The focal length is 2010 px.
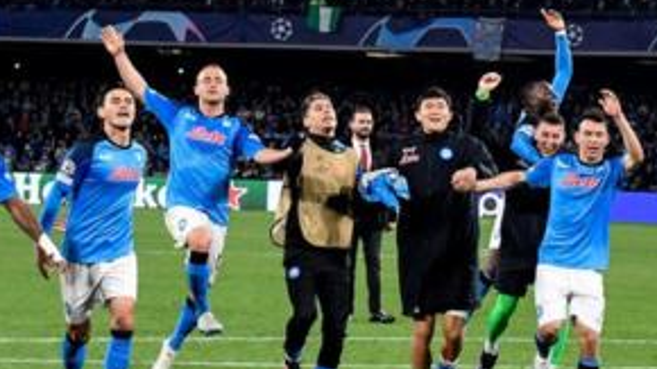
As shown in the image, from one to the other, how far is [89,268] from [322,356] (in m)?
1.88

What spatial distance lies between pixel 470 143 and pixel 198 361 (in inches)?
178

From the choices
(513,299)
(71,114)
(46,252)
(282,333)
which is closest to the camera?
(46,252)

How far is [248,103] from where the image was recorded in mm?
58077

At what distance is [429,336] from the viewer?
580 inches

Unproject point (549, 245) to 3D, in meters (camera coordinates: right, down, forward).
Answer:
(1.61, 0.45, 14.59)

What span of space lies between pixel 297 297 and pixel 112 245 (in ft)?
4.95

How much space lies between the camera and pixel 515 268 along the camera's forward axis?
16685 mm

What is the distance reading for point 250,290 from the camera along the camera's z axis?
26.4 metres

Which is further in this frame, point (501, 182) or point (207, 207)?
point (207, 207)

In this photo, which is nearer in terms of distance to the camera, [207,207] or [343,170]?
[343,170]

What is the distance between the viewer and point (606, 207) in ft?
47.7

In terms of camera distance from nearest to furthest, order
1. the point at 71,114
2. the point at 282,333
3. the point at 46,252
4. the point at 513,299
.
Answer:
the point at 46,252
the point at 513,299
the point at 282,333
the point at 71,114

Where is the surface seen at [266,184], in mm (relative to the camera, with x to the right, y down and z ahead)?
(-1567, -1, 50801)

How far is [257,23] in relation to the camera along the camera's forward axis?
179ft

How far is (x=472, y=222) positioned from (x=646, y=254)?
21.5 m

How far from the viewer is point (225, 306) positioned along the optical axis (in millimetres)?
24115

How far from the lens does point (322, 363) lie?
48.3 feet

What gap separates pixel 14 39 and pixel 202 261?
38833 millimetres

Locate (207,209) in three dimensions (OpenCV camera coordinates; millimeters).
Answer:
(-1069, 219, 17830)

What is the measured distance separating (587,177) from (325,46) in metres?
39.9

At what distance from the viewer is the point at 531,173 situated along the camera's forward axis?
14726mm
